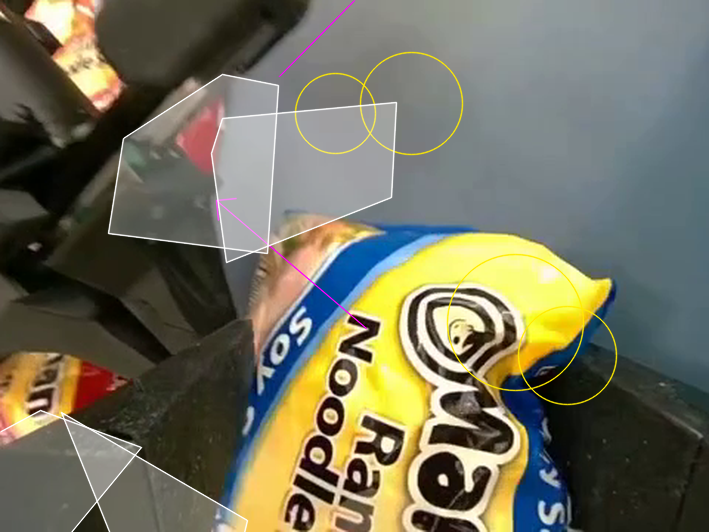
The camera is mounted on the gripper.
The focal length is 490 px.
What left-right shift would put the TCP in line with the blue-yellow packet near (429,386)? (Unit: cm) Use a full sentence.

Compared with the fingertips, the blue-yellow packet near (429,386) sits off to the side by 0.3 cm to the right.

